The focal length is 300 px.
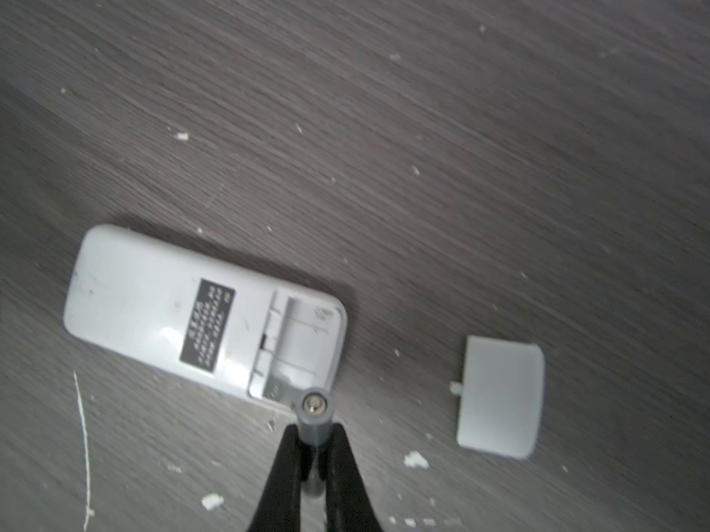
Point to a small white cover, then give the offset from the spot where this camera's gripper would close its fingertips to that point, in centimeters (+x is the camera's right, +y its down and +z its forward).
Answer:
(502, 396), offset (8.0, 0.5, 5.5)

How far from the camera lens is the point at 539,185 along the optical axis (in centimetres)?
15.5

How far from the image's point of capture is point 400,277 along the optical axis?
0.151 metres

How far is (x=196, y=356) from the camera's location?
0.419 ft

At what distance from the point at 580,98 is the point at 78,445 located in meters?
0.302

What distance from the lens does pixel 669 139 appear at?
6.23 inches

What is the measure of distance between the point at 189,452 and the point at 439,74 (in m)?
0.219

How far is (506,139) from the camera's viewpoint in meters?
0.154

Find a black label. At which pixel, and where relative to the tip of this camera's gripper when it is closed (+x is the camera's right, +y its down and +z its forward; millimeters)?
(207,327), offset (-54, -25, 35)

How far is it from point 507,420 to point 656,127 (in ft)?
0.469

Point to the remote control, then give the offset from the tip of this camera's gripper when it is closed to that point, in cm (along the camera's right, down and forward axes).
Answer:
(147, 313), offset (-8.3, -3.1, 3.4)

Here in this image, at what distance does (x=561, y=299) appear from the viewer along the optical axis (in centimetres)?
15.5

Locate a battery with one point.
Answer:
[312,408]

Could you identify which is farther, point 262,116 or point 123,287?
point 262,116

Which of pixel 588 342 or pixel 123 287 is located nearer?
pixel 123 287

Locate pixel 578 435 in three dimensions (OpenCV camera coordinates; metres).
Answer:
(0.102, 0.074, 0.154)

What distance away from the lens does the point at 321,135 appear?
150 millimetres

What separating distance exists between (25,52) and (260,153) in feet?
0.472

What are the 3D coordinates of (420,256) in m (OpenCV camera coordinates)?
(0.030, -0.004, 0.151)

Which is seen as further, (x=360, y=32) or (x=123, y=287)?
(x=360, y=32)

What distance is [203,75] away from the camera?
147mm
